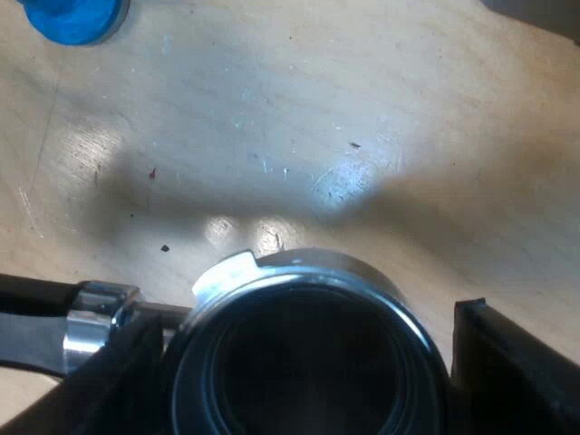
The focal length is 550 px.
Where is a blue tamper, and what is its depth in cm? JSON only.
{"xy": [67, 22], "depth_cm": 24.4}
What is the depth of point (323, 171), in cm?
24.2
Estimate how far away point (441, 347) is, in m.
0.24
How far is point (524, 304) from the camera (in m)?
0.23
